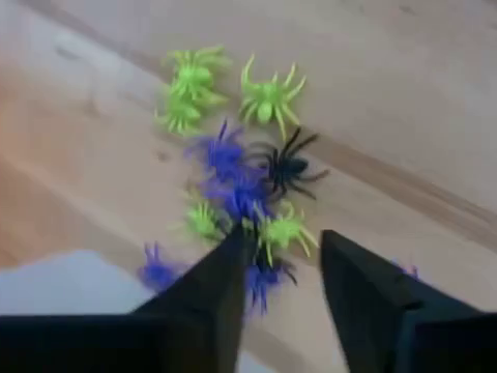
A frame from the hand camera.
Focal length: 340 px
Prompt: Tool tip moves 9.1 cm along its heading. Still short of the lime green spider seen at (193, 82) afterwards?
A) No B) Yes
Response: A)

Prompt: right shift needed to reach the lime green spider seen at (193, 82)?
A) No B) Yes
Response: A)

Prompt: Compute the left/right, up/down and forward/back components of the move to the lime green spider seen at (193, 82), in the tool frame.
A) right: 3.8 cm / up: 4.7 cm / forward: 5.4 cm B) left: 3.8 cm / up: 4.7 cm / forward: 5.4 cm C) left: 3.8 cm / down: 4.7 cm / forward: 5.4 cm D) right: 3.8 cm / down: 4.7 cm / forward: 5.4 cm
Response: B)

